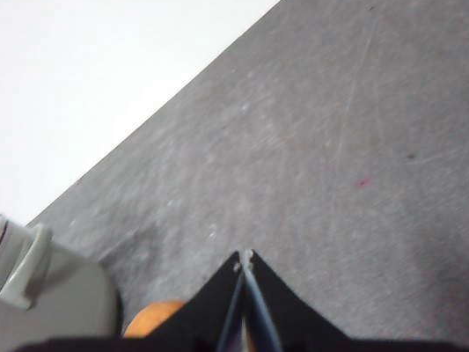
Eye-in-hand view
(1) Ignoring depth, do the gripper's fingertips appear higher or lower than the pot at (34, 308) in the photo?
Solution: Higher
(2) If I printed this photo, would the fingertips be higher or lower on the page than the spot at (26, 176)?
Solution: Lower
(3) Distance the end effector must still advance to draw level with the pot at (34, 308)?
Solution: Approximately 14.0cm
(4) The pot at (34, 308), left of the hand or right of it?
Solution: Left
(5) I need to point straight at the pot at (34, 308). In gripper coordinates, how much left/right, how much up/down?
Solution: Left by 16.3cm / down by 13.0cm
